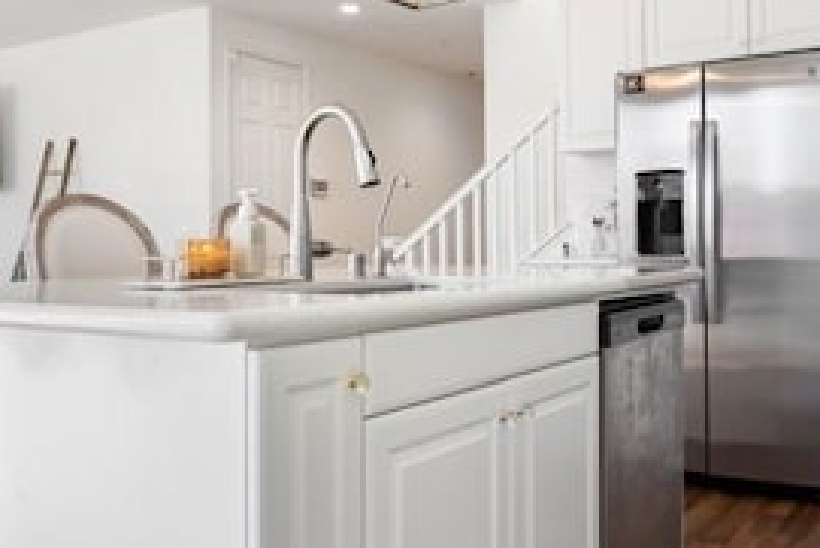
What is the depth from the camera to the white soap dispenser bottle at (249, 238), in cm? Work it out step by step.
Opposite edges: (245, 189), (247, 277)
Real span parallel to the image plane ~ 23.4 cm
Span in the image = sqrt((247 - 245)**2 + (277 - 189)**2) = 88 px
Focal length ~ 900 px
Distance from the camera = focal length * real span / span in the image = 900 * 23.4 / 88 = 239.3 cm
